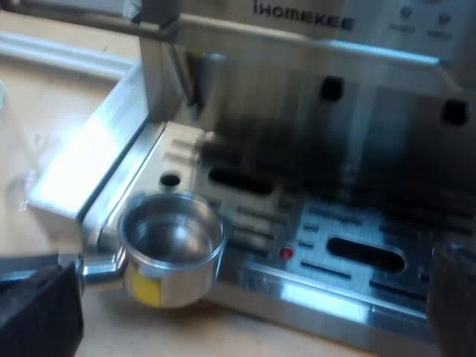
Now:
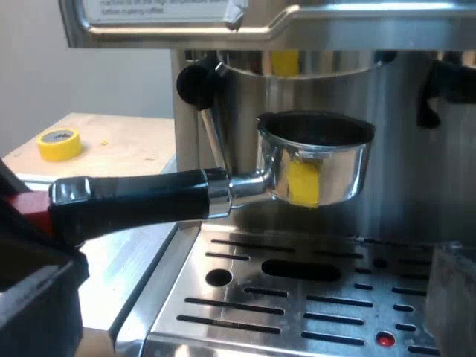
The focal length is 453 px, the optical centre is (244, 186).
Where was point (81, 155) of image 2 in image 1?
hidden
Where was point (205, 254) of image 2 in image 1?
[165, 153]
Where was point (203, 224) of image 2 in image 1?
[169, 121]
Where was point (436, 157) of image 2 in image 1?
[370, 102]
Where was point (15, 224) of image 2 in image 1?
out of view
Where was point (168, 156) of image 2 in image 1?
hidden
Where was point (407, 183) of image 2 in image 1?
[342, 120]
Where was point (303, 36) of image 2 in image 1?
[191, 40]
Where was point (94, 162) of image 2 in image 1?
hidden
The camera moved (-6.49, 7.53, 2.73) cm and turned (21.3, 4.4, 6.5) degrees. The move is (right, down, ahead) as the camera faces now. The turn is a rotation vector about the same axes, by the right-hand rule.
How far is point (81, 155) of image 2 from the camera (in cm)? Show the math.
In image 1: hidden, so can't triangulate
Depth by eye ~ 63.1 cm
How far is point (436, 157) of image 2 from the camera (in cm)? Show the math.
In image 1: (370, 102)
Lens distortion: small
Corrected for the turn = (370, 102) rotated by (-21.3, -4.4, -6.5) degrees = (332, 260)
Parallax in x = 332 - 436 = -104 px
Pixels from centre = 332 - 244 = 88 px
Depth = (focal length * move right - pixels from centre * move ahead) / parallax = (453 * (-6.49) - 88 * 2.73) / (-104) = (-2939.97 - 240.24) / (-104) = -3180.21 / (-104) = 30.6 cm
